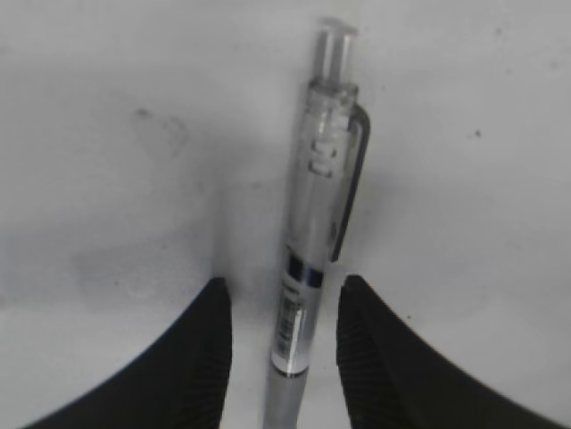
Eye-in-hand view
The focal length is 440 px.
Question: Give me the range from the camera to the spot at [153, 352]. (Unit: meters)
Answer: Its depth is about 0.080 m.

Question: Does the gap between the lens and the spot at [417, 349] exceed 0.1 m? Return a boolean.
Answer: False

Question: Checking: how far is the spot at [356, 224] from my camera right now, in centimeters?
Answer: 11.8 cm from the camera.

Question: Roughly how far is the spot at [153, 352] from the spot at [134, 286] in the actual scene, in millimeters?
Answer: About 42 mm, straight-line.

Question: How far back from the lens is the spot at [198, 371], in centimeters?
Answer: It's about 7.6 cm away.

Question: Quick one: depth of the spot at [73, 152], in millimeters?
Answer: About 98 mm.

